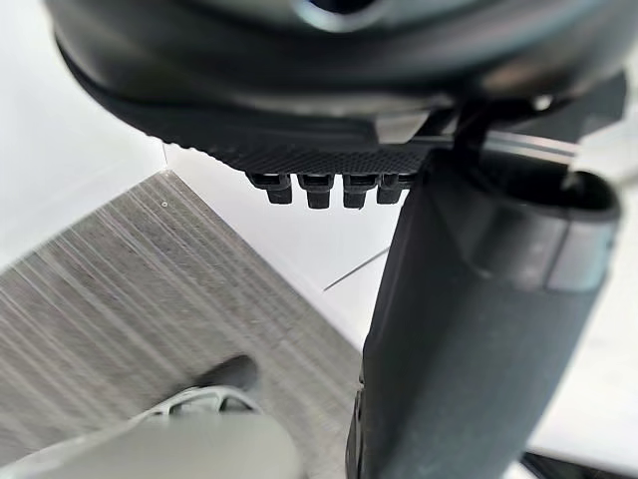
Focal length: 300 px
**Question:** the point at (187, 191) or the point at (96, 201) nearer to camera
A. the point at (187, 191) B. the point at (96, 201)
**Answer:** B

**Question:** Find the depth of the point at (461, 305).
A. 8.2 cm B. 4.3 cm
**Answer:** B

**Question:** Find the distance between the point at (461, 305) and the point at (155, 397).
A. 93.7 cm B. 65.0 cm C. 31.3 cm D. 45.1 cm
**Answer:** B

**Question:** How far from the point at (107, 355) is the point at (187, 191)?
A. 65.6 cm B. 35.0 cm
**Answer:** B

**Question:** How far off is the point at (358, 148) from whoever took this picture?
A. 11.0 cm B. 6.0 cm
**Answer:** B

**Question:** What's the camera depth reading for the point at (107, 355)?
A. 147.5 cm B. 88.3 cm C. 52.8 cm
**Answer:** C

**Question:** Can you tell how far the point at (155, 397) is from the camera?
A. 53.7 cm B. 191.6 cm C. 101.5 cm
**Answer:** A

